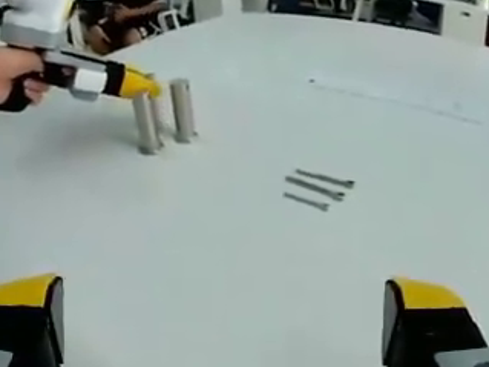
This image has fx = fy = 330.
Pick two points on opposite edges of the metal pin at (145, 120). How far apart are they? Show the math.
Actual span ~ 6.3 cm
Opposite edges: (141, 92), (150, 153)
Span in pixels = sqrt((150 - 141)**2 + (153 - 92)**2) = 62 px
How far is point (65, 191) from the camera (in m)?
0.284
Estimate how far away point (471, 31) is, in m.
1.881
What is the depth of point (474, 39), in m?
1.885
